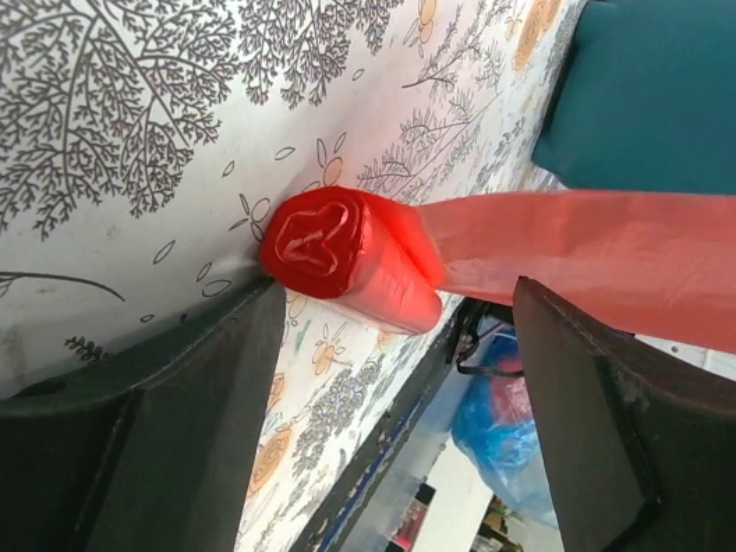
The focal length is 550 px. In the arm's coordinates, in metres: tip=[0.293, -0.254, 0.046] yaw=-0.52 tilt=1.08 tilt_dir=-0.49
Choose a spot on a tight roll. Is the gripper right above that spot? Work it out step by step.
Tight roll: pixel (340, 253)
Going straight down, the gripper lands at: (385, 283)
Offset right in the image ≈ -0.010 m
Offset up in the image ≈ 0.021 m
Image right, in the arm's axes = (cos(yaw), sin(yaw)) = (cos(-0.52), sin(-0.52)) = (0.868, -0.497)
Image up, in the arm's axes = (-sin(yaw), cos(yaw)) = (0.497, 0.868)
Move = offset right × image right + offset up × image up = -0.010 × (0.868, -0.497) + 0.021 × (0.497, 0.868) = (0.002, 0.023) m
New position = tip + move = (0.293, -0.254) + (0.002, 0.023) = (0.295, -0.231) m
Length of the move = √(0.002² + 0.023²) = 0.023 m
Lined up (within 0.02 m)? 0.023 ≥ 0.02, so no
